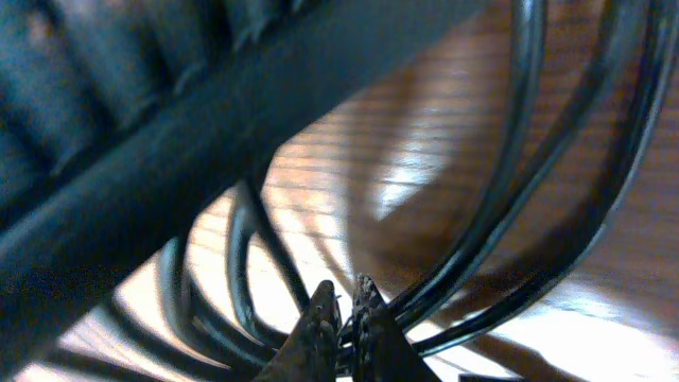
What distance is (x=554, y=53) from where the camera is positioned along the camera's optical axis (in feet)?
0.246

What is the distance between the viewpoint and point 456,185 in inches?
3.58

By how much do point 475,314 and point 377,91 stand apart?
0.068 metres

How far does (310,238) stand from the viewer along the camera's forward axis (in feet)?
0.394

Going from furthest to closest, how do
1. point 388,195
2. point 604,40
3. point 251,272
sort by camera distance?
point 251,272 → point 388,195 → point 604,40

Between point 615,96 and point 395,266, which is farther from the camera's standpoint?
point 395,266

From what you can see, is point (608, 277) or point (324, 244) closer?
point (608, 277)

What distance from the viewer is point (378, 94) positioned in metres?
0.096

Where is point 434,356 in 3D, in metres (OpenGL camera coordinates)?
(0.030, -0.051, -0.106)

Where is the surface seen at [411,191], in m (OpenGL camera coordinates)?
(0.021, -0.001, -0.098)

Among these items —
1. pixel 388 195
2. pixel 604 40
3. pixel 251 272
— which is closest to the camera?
pixel 604 40

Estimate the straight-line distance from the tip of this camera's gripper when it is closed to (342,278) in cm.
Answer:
2.2

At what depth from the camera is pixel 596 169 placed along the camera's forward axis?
0.248 feet

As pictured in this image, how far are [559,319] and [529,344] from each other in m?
0.011

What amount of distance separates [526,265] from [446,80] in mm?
51

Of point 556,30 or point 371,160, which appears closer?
point 556,30

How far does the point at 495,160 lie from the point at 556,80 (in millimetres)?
22

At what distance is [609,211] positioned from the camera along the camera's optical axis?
76 mm

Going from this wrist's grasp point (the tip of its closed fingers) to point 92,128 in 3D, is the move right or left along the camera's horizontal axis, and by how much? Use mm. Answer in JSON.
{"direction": "left", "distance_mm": 28}

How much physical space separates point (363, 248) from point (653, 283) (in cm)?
7.0

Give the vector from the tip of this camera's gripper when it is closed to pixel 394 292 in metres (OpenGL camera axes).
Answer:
(0.018, 0.003, -0.013)

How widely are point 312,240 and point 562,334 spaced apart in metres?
0.076

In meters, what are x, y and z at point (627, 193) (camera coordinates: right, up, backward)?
(0.063, -0.001, -0.073)

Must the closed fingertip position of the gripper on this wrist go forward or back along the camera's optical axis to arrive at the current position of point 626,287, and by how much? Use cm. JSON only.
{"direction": "back", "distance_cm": 1.8}

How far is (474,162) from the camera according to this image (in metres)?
0.087

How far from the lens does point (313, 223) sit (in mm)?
118

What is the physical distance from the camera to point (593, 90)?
7.3cm
